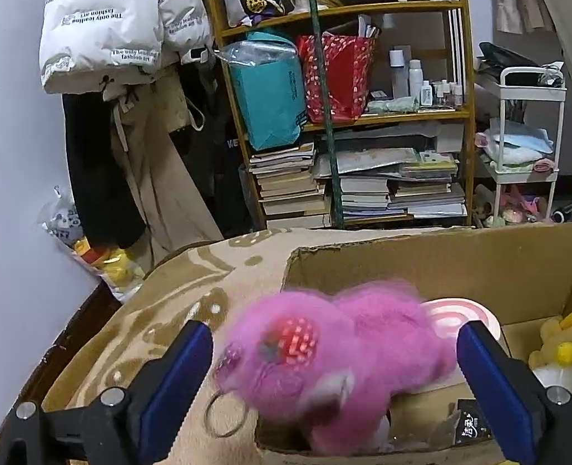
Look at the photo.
The camera is separated from pixel (235, 263) by 45.8 centimetres.
The camera is separated from pixel (292, 259) by 22.9 centimetres.
The camera is separated from pixel (225, 431) by 24.1 centimetres.
The camera is separated from pixel (313, 1) by 74.0 centimetres.
The camera is separated from pixel (546, 273) by 21.3 centimetres.
